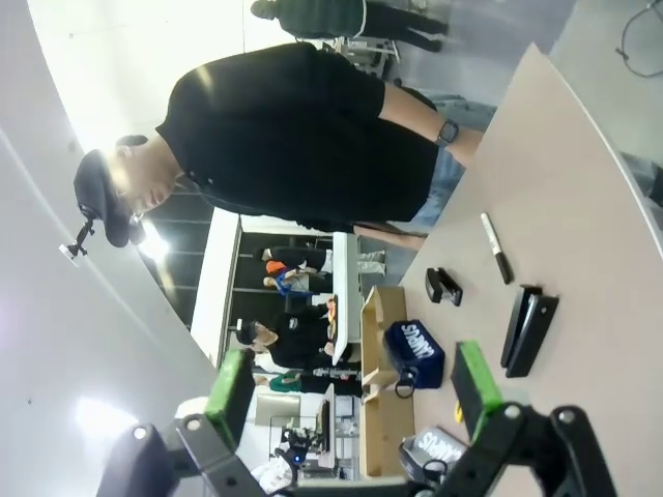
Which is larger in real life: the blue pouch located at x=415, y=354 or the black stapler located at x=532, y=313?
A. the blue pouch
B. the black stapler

A

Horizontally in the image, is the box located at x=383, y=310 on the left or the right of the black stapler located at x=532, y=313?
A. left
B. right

A

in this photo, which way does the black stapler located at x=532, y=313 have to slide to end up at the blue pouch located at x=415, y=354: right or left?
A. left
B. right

A

